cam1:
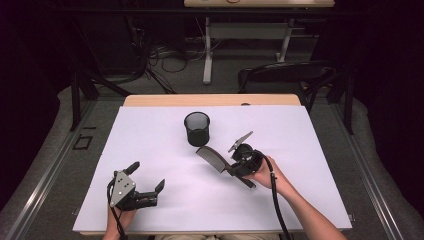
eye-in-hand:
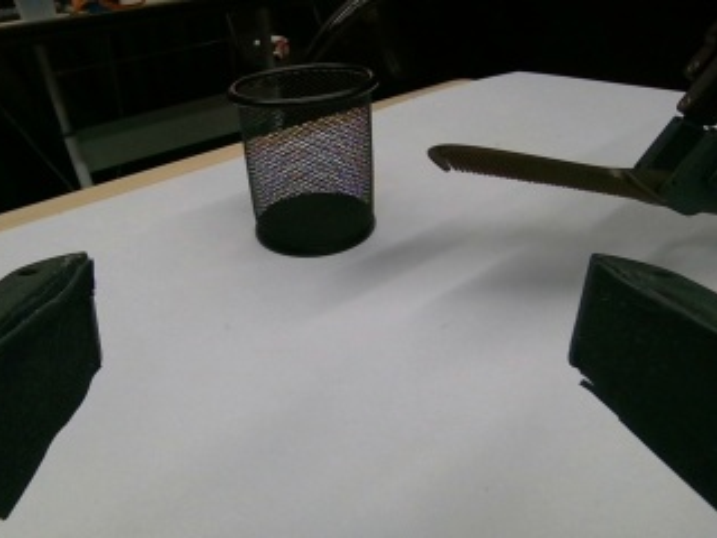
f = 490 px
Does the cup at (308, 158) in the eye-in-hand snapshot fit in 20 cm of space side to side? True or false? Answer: true
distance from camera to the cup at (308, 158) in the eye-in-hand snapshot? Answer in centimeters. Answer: 27.9 cm
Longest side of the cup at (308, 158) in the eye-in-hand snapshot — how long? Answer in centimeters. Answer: 12.1 cm
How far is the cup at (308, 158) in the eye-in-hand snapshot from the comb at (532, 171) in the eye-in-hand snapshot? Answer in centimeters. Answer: 11.9 cm
